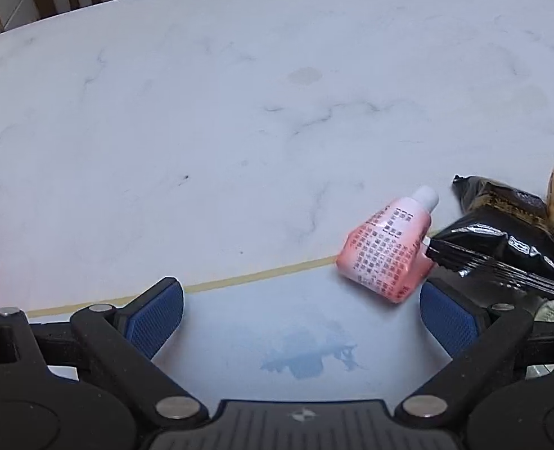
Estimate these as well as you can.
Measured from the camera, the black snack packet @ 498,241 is 14.0 centimeters away.
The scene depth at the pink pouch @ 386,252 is 15.5 centimeters.
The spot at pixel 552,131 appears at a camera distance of 22.2 centimeters.
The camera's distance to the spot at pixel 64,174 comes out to 21.8 centimeters.
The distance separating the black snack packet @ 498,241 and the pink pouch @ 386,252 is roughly 4.3 centimeters.
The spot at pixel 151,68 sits 27.2 centimeters from the camera.
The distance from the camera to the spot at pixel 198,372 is 15.7 centimeters.
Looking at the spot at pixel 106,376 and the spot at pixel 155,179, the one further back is the spot at pixel 155,179.
